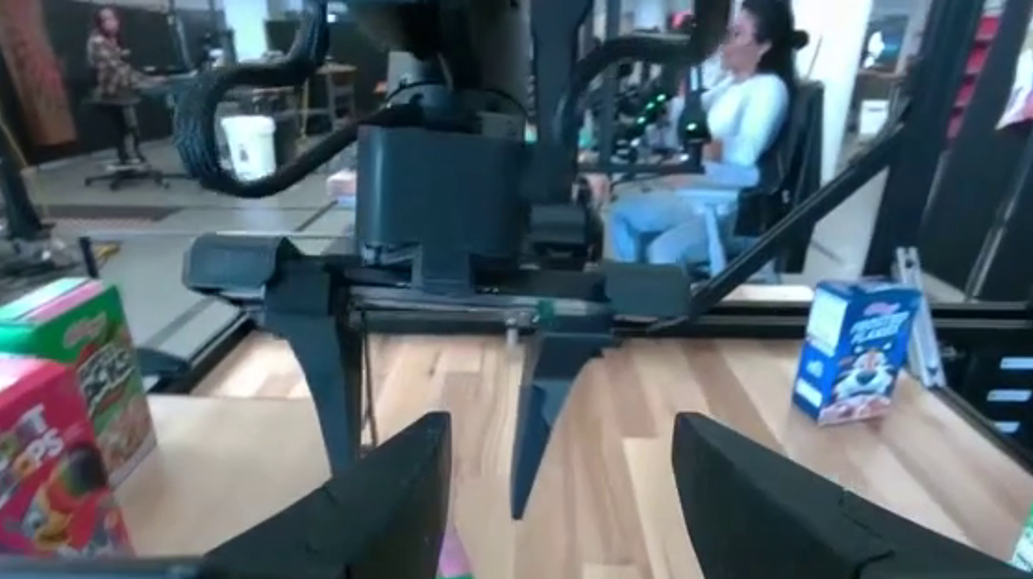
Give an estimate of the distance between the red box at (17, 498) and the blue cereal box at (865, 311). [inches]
The red box at (17, 498) and the blue cereal box at (865, 311) are 22.1 inches apart.

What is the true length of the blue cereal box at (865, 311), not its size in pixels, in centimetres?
In the real world, the longest dimension of the blue cereal box at (865, 311) is about 12.9 centimetres.

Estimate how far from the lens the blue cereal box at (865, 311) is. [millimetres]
The camera is separated from the blue cereal box at (865, 311) by 491 millimetres.

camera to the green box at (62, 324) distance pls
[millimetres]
The distance from the camera to the green box at (62, 324) is 331 millimetres.

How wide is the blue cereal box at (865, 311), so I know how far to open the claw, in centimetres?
In reality, the blue cereal box at (865, 311) is 8.8 centimetres wide.

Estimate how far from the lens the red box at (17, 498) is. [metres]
Relative to the camera, the red box at (17, 498) sits at a depth of 0.252 metres.

